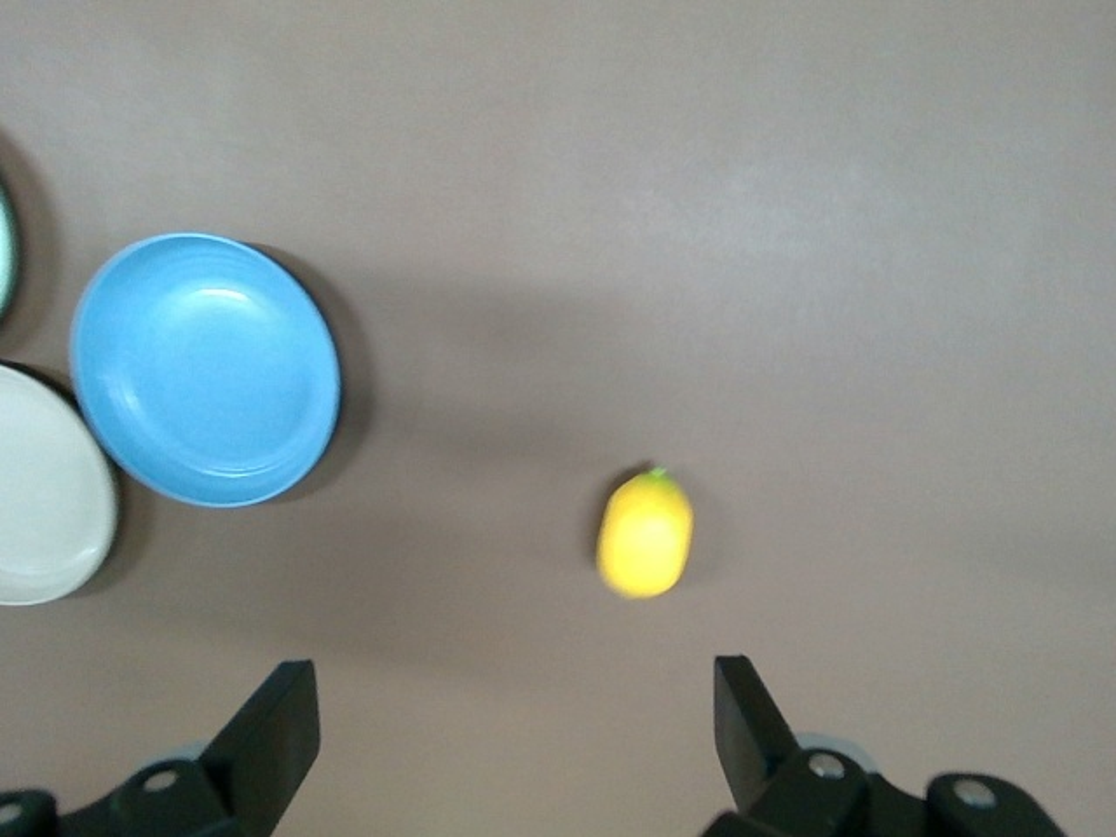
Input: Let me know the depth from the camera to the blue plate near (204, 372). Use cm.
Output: 50.0 cm.
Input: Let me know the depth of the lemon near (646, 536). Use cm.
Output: 43.2 cm.
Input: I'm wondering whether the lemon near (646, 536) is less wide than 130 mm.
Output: Yes.
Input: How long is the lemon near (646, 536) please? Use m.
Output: 0.090 m.
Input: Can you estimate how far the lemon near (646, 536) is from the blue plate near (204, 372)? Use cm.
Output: 34.5 cm.
